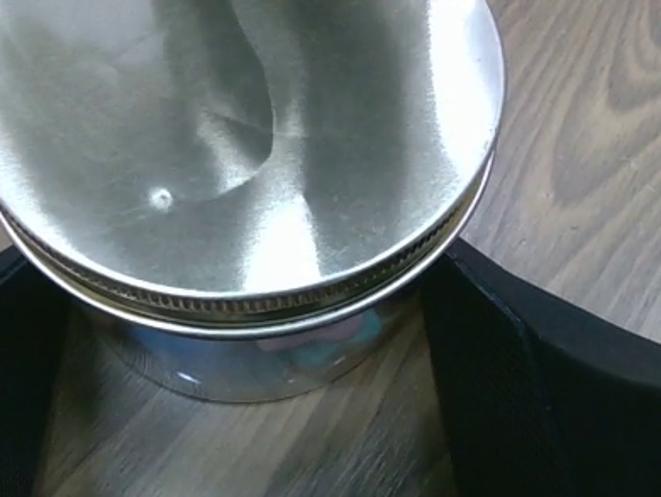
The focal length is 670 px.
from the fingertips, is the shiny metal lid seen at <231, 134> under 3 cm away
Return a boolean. false
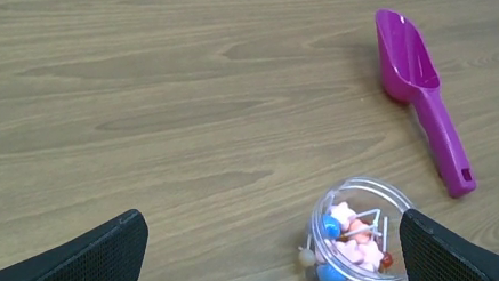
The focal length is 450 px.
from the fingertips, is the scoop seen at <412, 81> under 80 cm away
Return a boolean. true
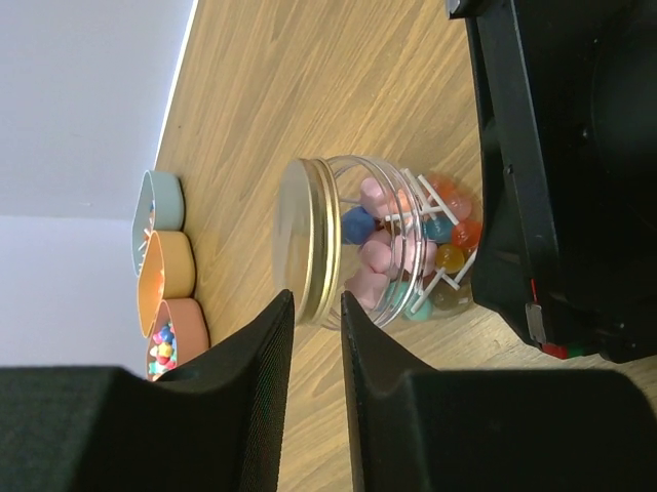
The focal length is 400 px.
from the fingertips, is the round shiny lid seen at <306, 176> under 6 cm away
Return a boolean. true
